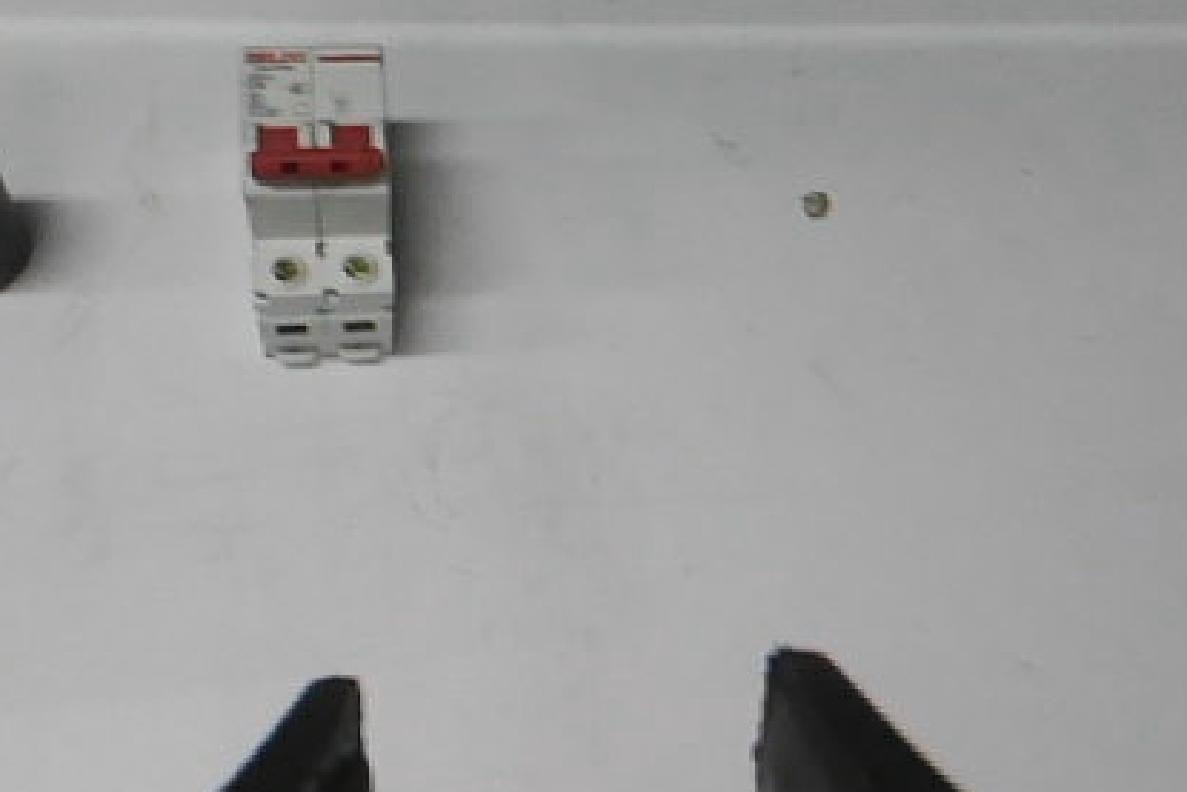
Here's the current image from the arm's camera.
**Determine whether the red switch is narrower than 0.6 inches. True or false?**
False.

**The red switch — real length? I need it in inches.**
3.3

